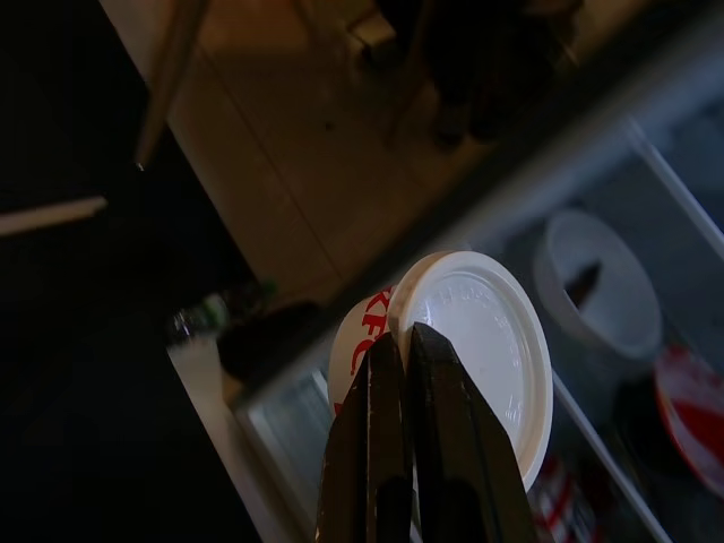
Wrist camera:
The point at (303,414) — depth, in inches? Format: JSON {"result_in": 28.2}
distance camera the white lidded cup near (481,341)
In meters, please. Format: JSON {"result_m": 0.143}
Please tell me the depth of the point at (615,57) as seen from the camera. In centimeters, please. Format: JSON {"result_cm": 19.5}
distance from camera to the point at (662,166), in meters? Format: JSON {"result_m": 0.295}
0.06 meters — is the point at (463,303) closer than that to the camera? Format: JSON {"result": false}
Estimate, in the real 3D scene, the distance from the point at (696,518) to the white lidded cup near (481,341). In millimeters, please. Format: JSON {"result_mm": 411}
